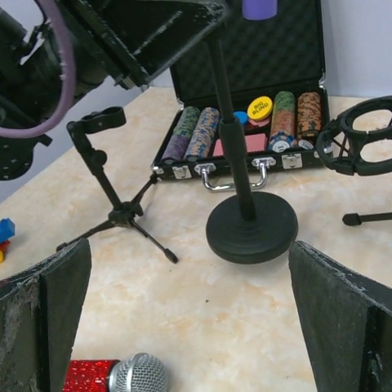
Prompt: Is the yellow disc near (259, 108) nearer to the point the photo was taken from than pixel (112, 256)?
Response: no

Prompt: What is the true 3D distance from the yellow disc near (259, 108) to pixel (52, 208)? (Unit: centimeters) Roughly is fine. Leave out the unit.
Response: 44

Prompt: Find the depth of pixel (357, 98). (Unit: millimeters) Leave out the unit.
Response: 657

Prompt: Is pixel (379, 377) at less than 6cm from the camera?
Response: no

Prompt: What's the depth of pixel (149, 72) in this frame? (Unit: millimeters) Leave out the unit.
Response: 283

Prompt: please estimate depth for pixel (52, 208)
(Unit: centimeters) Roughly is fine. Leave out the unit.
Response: 68

